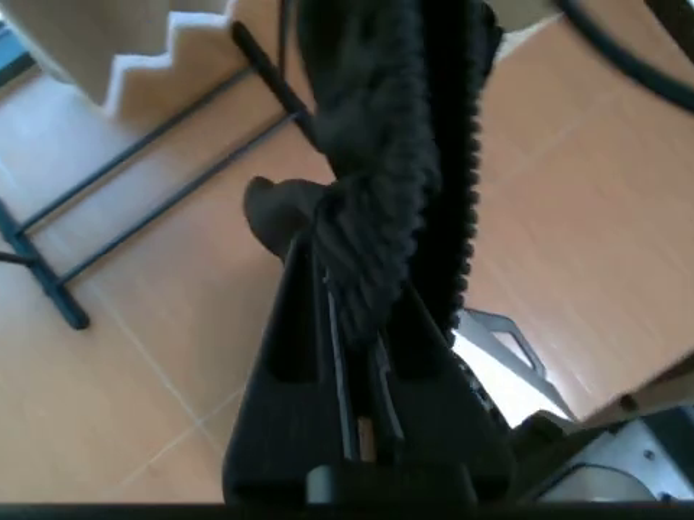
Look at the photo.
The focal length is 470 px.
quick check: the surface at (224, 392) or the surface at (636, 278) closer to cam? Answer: The surface at (224, 392).
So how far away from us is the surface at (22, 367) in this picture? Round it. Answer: Around 1.08 metres.
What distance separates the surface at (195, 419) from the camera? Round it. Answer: Around 1.13 metres.
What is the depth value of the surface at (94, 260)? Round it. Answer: Around 1.11 metres.
